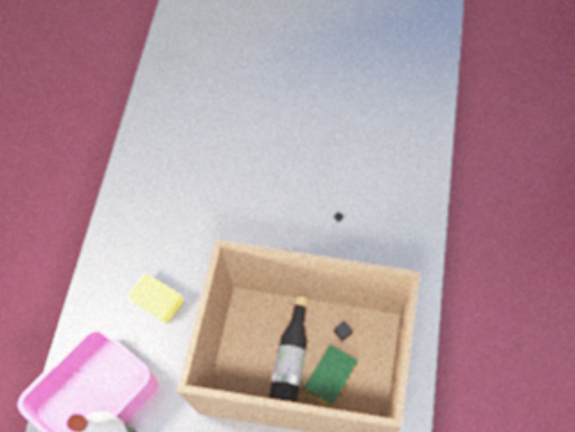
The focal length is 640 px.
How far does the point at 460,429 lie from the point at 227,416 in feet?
3.339

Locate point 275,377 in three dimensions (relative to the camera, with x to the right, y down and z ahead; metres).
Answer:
(-0.024, 0.330, 1.286)

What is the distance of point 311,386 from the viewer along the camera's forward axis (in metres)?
1.291

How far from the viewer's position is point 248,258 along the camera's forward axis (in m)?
1.276

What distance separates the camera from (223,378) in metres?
1.342

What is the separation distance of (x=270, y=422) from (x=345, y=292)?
0.309m

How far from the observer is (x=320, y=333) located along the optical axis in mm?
1379

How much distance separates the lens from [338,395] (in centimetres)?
128.0

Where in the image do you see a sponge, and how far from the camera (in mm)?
(155, 297), 1396 mm

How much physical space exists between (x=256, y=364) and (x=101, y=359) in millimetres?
327

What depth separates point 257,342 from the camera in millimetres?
1376

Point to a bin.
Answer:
(87,387)

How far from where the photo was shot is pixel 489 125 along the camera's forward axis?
2525mm

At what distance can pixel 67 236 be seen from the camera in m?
2.365

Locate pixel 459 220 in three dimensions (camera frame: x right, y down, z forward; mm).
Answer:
(637, 18, 2332)

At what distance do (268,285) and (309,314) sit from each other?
113 mm
